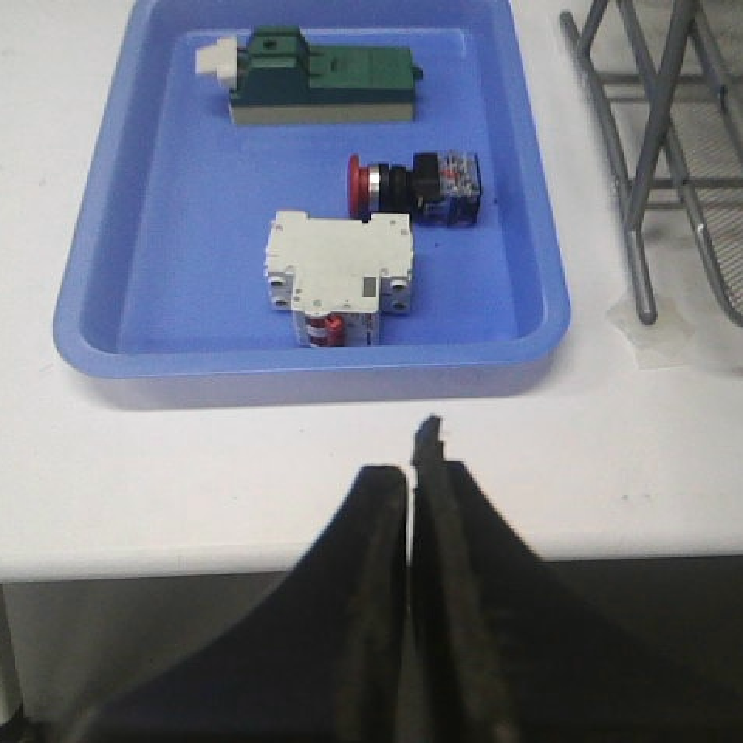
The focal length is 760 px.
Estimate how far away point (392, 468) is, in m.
0.115
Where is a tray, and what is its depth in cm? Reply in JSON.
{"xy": [164, 285], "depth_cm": 42.5}
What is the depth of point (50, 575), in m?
0.351
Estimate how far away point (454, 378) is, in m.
0.393
